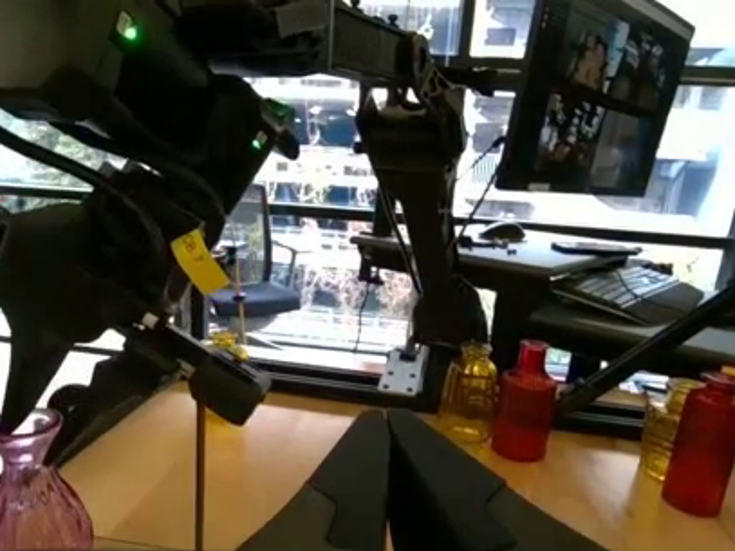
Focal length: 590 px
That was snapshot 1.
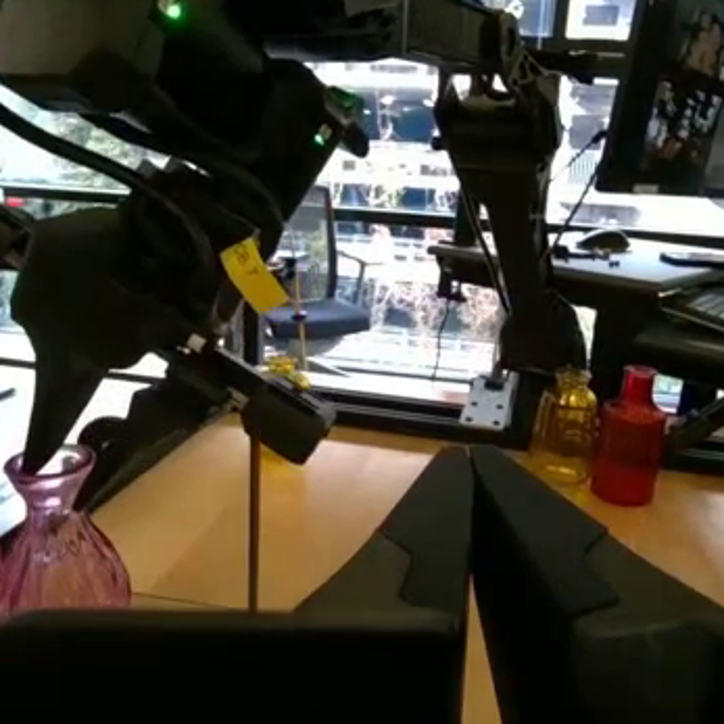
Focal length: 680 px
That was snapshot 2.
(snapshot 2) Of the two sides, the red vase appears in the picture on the right.
